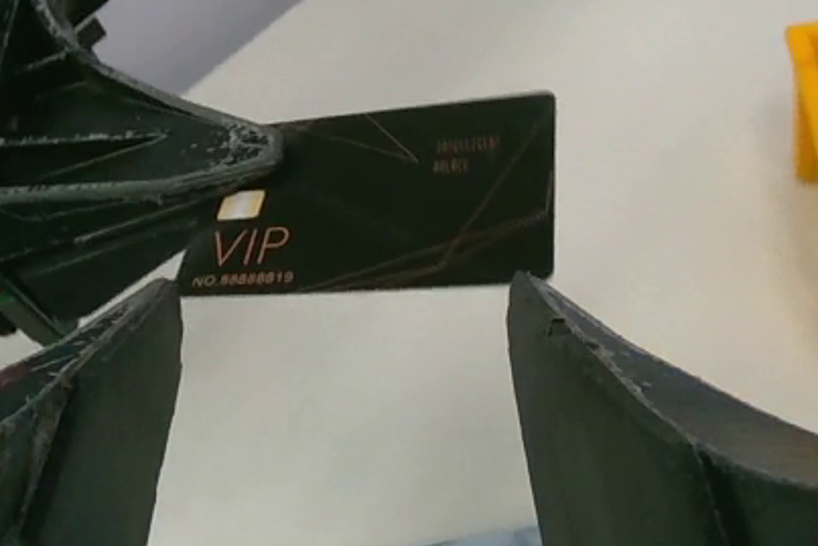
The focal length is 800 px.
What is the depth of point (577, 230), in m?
0.467
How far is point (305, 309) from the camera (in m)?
0.494
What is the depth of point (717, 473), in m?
0.067
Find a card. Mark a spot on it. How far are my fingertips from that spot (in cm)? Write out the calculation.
Where the fingertips would meet: at (347, 295), depth ≈ 14.9 cm
Card: at (423, 195), depth ≈ 17.6 cm
Ahead = object depth − fingertip depth = 17.6 − 14.9 = 2.7 cm
Right of the fingertips ≈ 1.6 cm
Down from the fingertips ≈ -1.8 cm
Distance = √(ahead² + right² + down²) = √(2.7² + 1.6² + (-1.8)²) = 3.6 cm
